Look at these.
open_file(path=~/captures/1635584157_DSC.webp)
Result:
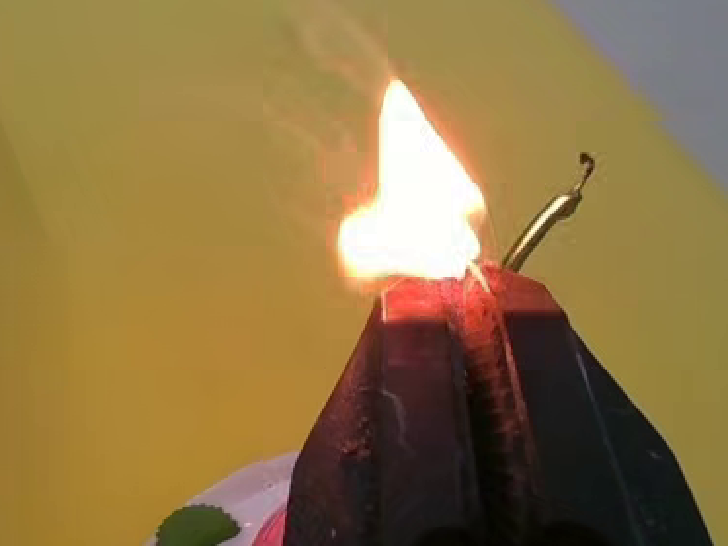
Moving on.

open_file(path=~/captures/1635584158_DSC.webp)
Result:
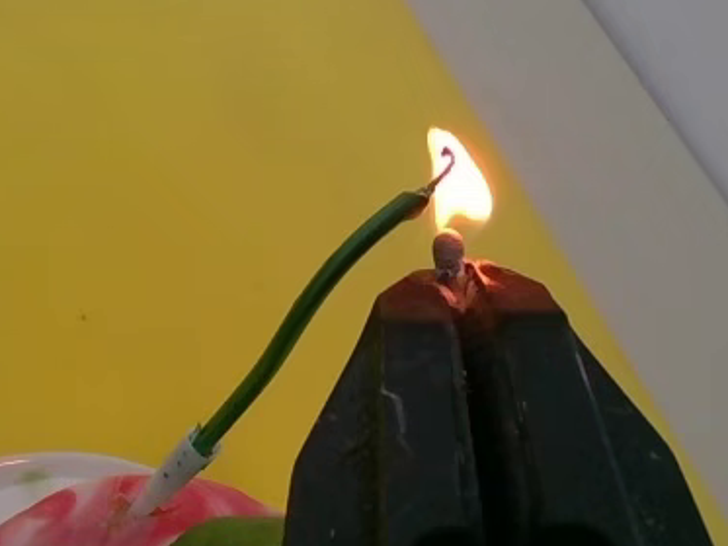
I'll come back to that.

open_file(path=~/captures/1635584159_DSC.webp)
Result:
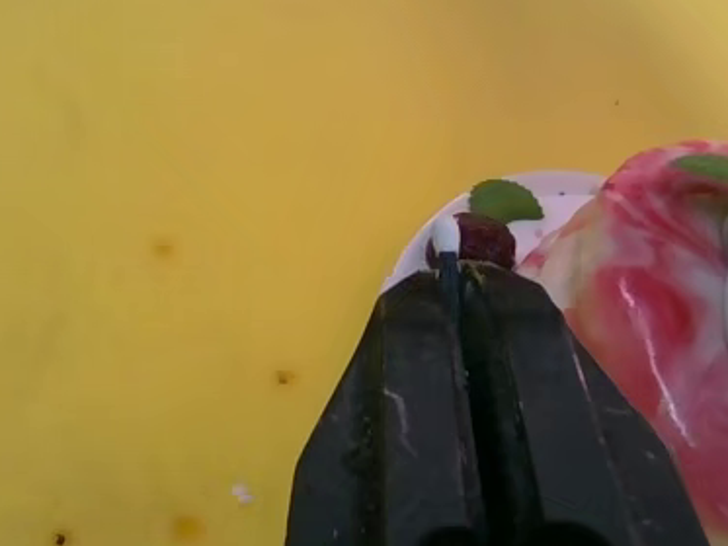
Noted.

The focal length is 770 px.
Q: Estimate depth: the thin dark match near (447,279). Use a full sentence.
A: The thin dark match near (447,279) has a depth from the camera of 92 millimetres.
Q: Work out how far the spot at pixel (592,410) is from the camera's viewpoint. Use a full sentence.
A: Along the camera's viewing axis, the spot at pixel (592,410) is 69 millimetres out.
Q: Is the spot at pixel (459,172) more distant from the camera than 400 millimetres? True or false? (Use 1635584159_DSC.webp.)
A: false
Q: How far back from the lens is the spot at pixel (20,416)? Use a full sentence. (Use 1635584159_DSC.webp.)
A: By my estimate, the spot at pixel (20,416) is 151 millimetres from the camera.
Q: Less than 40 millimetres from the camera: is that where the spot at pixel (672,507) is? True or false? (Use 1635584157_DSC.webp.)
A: false
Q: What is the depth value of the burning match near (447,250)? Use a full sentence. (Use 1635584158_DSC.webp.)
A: The burning match near (447,250) is at a depth of 98 millimetres.
